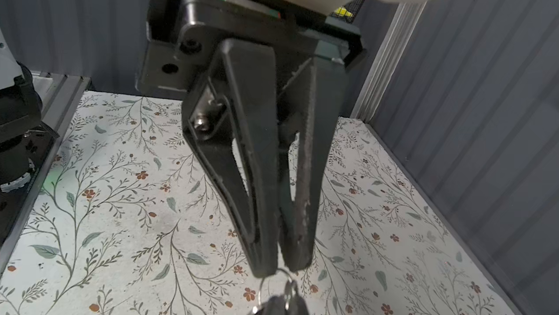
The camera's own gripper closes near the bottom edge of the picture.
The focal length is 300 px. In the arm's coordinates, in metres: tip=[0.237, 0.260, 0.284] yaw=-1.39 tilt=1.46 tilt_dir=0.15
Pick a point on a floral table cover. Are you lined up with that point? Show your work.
Floral table cover: pixel (128, 283)
Where the gripper would land if lowered vertically: below the picture
Gap right in the picture ~ -0.108 m
Gap up in the picture ~ 0.162 m
Picture right, in the arm's axes = (cos(yaw), sin(yaw)) = (cos(-1.39), sin(-1.39)) = (0.180, -0.984)
Picture up, in the arm's axes = (-sin(yaw), cos(yaw)) = (0.984, 0.180)
Move = gap right * picture right + gap up * picture up = -0.108 * (0.180, -0.984) + 0.162 * (0.984, 0.180) = (0.140, 0.135) m
Target = tip + move = (0.237, 0.260) + (0.140, 0.135) = (0.377, 0.395) m
Distance to move = sqrt(0.140**2 + 0.135**2) = 0.194 m
Lined up (within 0.02 m)? 0.194 >= 0.02, so no
